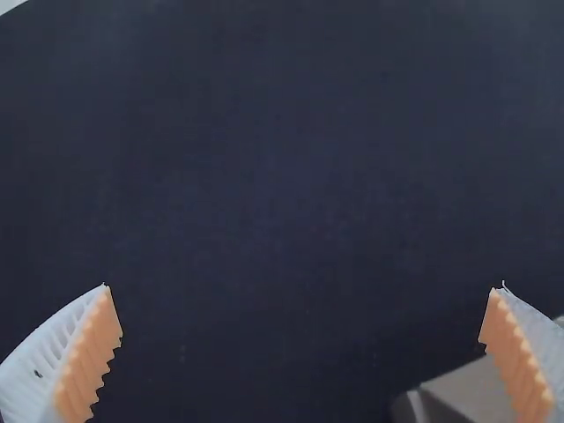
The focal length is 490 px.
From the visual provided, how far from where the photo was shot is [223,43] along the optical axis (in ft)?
1.601

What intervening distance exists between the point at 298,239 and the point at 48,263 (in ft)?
0.732

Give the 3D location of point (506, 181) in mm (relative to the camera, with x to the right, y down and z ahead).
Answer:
(179, -34, 396)

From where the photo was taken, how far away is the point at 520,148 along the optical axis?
0.413 m

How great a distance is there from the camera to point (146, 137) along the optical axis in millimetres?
431

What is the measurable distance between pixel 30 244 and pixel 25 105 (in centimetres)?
19.6

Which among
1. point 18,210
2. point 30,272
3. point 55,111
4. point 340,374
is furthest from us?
point 55,111

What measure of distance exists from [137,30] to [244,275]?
0.345m

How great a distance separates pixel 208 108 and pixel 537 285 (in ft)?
1.096

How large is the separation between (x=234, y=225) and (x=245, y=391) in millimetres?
133

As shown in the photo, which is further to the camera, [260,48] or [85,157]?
[260,48]

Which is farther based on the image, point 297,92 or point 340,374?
point 297,92

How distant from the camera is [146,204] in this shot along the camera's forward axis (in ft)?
1.301

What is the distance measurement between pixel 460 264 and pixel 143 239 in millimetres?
255

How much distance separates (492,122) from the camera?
1.403 feet

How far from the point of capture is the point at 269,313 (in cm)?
35.0

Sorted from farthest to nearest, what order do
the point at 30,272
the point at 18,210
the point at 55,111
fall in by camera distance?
the point at 55,111 → the point at 18,210 → the point at 30,272

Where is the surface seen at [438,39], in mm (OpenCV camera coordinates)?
(148, -200, 485)

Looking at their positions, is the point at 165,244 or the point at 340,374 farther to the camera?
the point at 165,244

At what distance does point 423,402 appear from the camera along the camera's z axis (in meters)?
0.237

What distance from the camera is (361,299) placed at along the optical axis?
0.353 metres

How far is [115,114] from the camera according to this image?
0.448 metres

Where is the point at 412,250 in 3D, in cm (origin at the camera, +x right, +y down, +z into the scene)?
(8.4, 2.3, 36.9)
